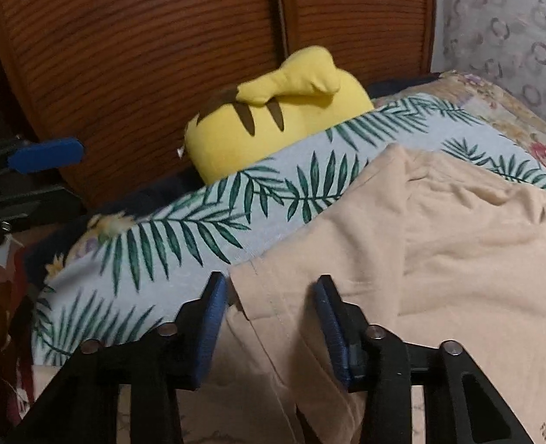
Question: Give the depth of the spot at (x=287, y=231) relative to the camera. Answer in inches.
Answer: approx. 6.5 in

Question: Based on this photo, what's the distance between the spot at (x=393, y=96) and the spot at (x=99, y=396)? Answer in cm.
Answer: approx. 85.3 cm

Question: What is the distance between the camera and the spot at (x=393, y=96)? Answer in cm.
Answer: approx. 67.3 cm

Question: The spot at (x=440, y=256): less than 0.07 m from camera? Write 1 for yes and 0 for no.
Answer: 0

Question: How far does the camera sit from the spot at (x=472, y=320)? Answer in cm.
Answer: approx. 11.0 cm

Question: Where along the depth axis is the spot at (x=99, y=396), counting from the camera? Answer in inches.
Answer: approx. 1.9 in

